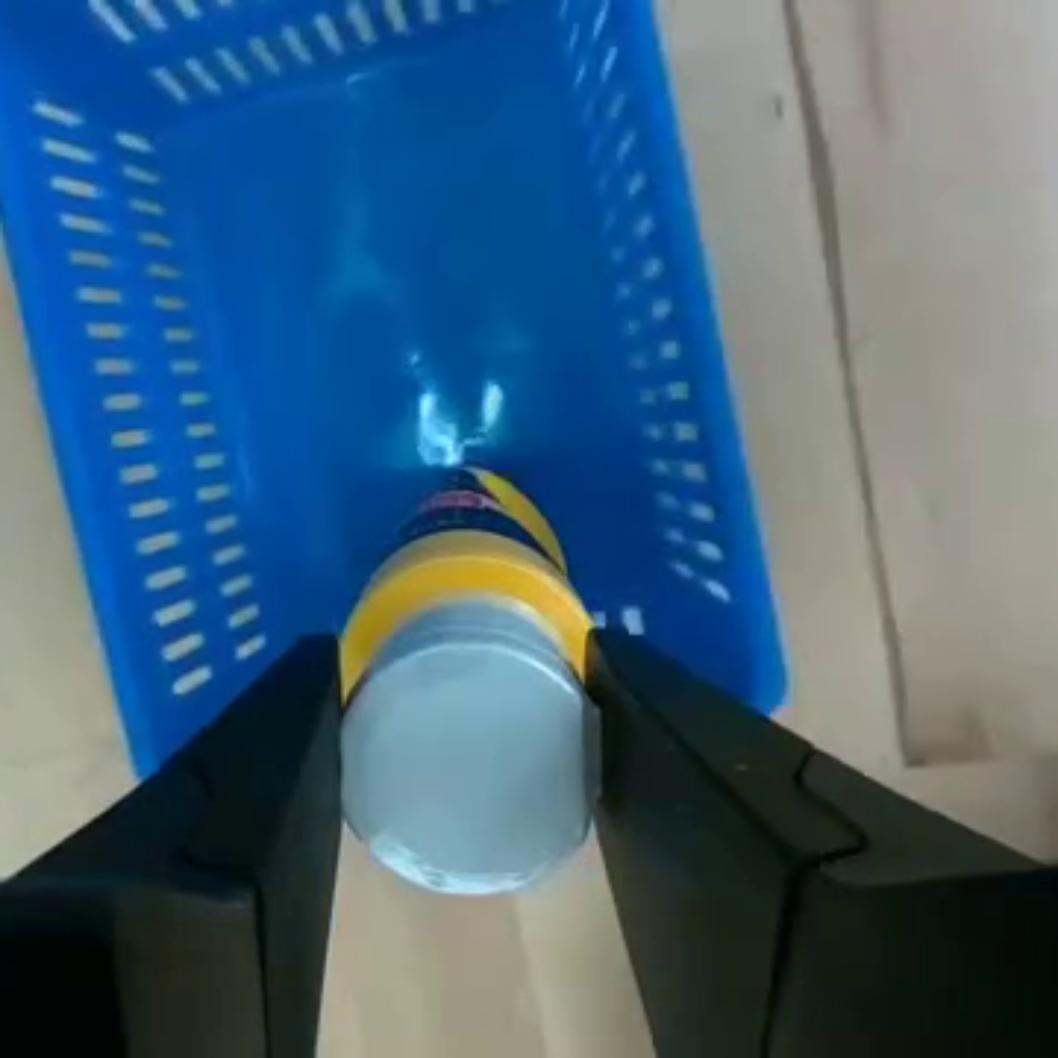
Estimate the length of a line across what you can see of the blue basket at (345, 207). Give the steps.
Physical span ≈ 11.5 cm
Edge pixels: (49, 419), (705, 286)
Span in the image = sqrt((705 - 49)^2 + (419 - 286)^2) = 669 px
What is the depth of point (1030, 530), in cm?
19.3
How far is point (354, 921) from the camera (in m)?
0.233
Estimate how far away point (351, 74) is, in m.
0.207
